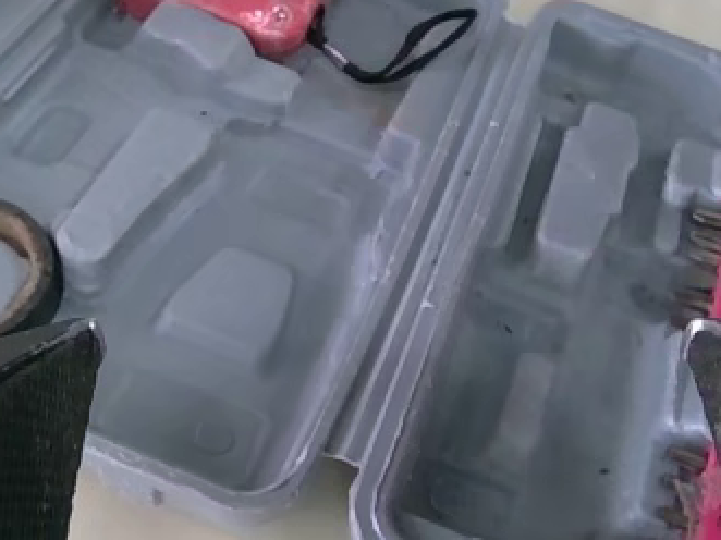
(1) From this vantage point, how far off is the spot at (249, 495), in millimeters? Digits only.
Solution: 163
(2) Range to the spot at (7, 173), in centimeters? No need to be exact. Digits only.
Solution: 21
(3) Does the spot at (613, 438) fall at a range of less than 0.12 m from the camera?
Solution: No
